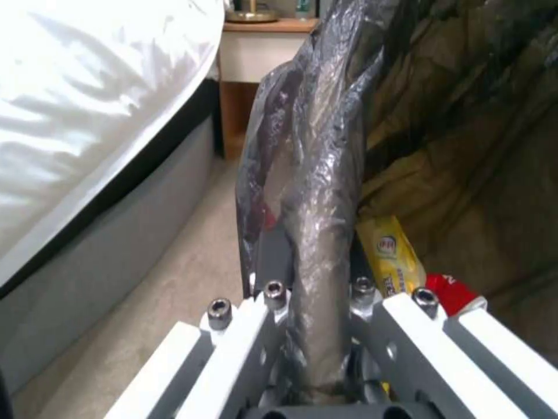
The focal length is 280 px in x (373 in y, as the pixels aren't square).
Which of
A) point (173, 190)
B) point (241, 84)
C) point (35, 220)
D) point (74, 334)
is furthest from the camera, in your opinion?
point (241, 84)

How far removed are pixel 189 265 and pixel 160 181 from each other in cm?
19.6

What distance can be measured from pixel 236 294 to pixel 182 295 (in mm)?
140

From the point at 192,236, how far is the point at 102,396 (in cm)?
41.6

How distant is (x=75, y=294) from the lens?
595mm

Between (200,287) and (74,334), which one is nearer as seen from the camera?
(74,334)

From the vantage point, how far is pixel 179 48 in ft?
2.500

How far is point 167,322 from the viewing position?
68.0cm

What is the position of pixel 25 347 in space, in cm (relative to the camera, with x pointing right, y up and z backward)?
(-48.1, -19.6, -53.0)

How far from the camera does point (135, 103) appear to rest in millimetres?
624

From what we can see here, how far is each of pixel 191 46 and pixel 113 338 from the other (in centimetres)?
61.6

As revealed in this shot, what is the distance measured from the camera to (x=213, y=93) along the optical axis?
1.114 meters

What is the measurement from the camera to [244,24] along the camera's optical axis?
1.072 meters

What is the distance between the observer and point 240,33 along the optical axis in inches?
41.56

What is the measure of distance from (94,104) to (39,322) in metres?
0.335

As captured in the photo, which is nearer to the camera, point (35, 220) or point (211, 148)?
point (35, 220)

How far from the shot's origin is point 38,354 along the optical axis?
1.815 feet

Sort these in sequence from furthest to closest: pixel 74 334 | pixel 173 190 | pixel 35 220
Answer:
pixel 173 190 > pixel 74 334 > pixel 35 220

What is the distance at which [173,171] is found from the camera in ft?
2.790

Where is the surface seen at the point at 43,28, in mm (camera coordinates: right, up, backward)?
(-382, 221, -455)

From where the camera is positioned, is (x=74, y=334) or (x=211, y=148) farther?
(x=211, y=148)

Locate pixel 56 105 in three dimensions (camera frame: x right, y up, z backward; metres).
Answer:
(-0.366, 0.130, -0.461)

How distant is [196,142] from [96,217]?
0.428 metres
